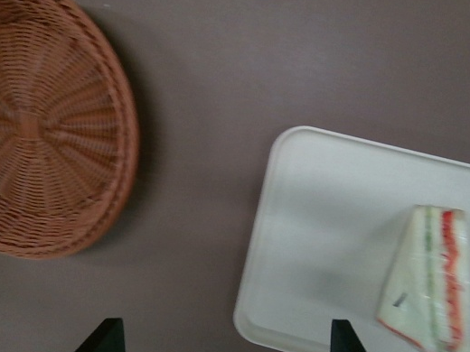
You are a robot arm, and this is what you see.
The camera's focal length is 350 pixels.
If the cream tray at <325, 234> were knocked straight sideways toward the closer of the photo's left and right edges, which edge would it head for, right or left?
right
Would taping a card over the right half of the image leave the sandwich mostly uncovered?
no
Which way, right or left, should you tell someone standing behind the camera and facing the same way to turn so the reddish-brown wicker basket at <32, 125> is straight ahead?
left
